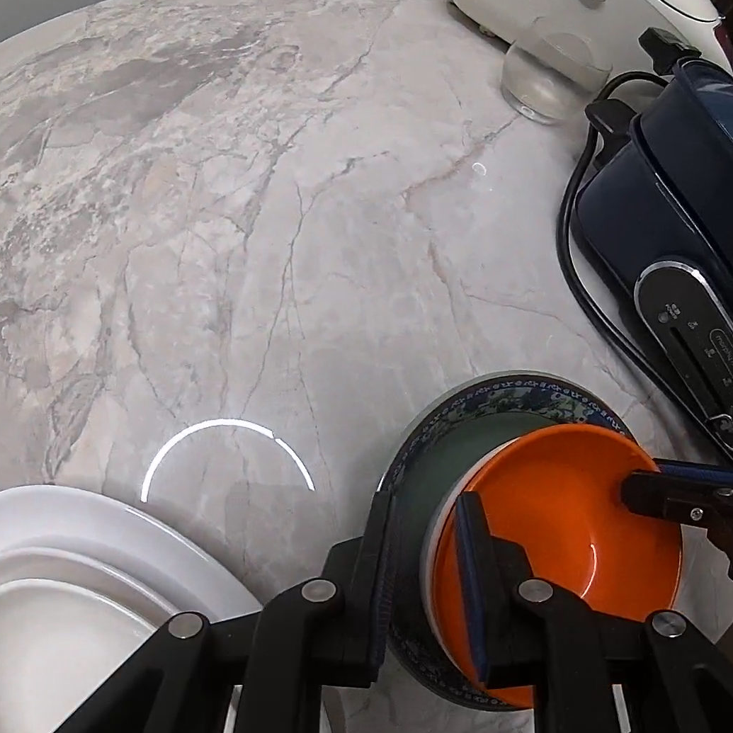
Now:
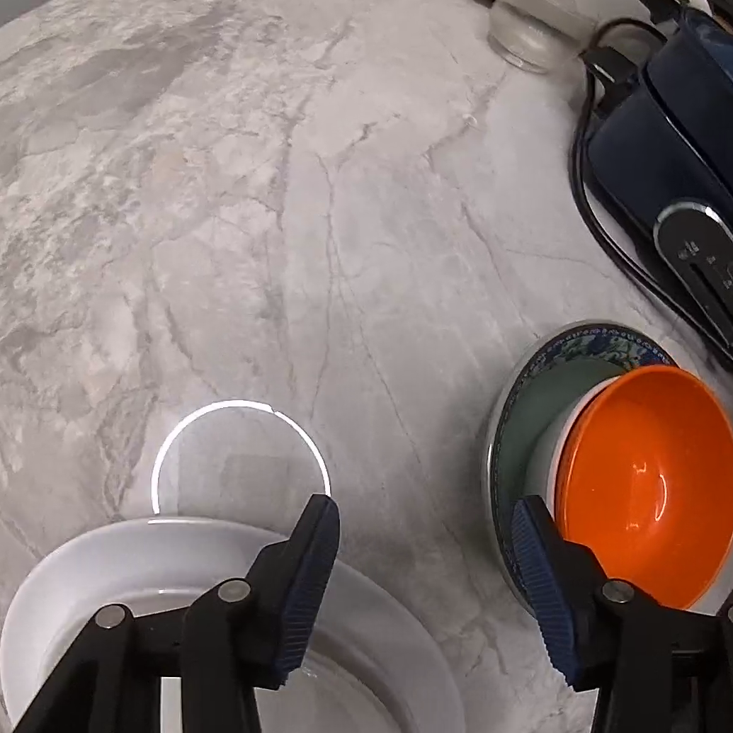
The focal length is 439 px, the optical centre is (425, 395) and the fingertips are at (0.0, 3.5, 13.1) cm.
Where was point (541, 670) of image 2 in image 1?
[437, 729]
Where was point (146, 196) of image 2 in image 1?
[136, 202]
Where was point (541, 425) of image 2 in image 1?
[451, 476]
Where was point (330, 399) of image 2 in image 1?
[256, 415]
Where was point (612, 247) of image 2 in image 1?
[590, 304]
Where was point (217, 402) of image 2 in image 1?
[154, 400]
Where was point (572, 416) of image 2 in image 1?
[479, 465]
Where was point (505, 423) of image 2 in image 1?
[404, 465]
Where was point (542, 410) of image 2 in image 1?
[460, 461]
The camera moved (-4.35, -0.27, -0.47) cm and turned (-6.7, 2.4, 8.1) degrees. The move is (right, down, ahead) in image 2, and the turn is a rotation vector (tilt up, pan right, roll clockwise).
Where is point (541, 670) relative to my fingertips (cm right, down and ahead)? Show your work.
Match in image 1: (437, 729)
Lens distortion: too large to triangulate
Depth by eye ≈ 20.5 cm
Right of the camera ≈ 6.5 cm
Down from the camera ≈ 15.4 cm
Offset = (right, down, depth) - fingertips = (6.5, 15.4, 20.5) - (0.0, 3.5, 13.1) = (6.5, 11.9, 7.4) cm
Between the fingers? no
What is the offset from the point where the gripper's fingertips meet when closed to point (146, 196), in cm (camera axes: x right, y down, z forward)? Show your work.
Match in image 1: (136, 202)
Lens distortion: too large to triangulate
Depth by eye ≈ 17.9 cm
Right of the camera ≈ -14.7 cm
Down from the camera ≈ -10.5 cm
Offset = (right, down, depth) - fingertips = (-14.7, -10.5, 17.9) - (0.0, 3.5, 13.1) = (-14.7, -14.0, 4.8) cm
Between the fingers? no
